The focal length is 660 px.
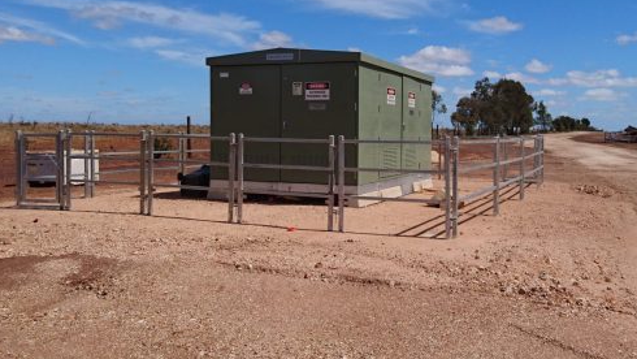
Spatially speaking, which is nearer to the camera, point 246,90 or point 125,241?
point 125,241

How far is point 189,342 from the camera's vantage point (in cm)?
480

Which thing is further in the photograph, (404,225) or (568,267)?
(404,225)

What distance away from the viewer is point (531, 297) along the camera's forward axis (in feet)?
19.2

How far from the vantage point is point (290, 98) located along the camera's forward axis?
41.6 feet

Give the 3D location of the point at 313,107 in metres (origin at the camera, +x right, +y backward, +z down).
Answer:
(-0.08, -12.50, -1.37)

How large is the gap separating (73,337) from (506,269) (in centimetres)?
416

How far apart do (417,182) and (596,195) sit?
3.97 metres

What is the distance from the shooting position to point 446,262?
23.3ft

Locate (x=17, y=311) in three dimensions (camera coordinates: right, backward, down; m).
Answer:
(-2.47, -5.62, 1.08)

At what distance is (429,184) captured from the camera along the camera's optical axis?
1617 cm

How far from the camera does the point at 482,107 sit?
6791 centimetres

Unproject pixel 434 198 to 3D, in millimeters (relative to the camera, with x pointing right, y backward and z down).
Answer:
(1776, -10052, 284)

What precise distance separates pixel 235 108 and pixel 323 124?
6.29 feet

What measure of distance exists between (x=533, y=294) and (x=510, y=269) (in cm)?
92

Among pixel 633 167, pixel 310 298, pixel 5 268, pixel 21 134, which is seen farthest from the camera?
pixel 633 167

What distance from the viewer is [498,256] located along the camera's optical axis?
7.45 m

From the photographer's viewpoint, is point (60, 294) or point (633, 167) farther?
point (633, 167)

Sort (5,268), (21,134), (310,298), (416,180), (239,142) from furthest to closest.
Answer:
1. (416,180)
2. (21,134)
3. (239,142)
4. (5,268)
5. (310,298)

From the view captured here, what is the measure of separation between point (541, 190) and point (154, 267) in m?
11.3

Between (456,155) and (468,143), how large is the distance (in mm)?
1812

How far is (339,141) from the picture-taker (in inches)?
350

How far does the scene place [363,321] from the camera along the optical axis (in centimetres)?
522
